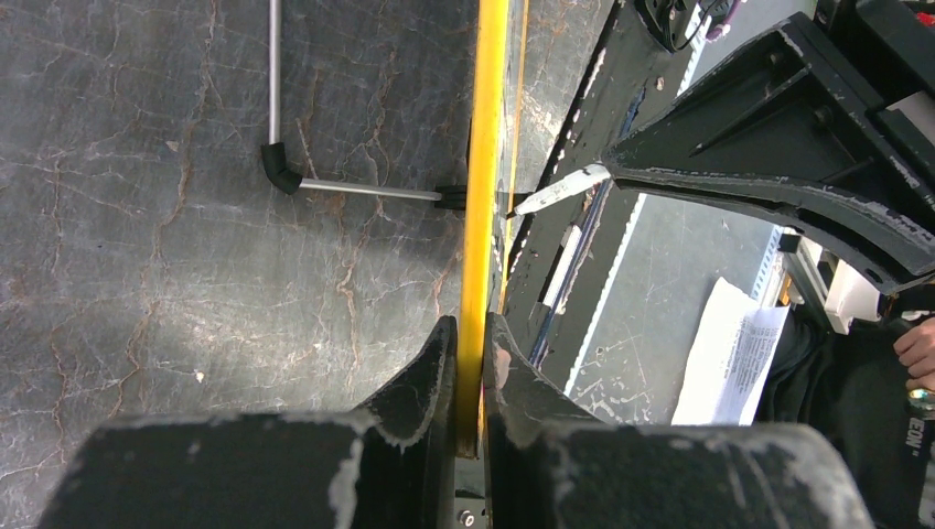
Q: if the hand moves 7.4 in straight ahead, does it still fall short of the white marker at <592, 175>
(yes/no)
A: no
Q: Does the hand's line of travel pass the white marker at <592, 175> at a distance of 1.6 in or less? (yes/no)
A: no
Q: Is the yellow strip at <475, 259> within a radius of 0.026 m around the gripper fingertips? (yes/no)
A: no
